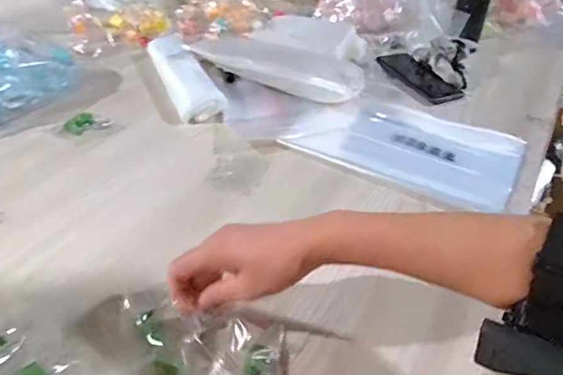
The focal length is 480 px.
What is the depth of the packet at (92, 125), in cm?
64.4
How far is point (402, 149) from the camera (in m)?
0.662
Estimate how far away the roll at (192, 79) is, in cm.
74.4
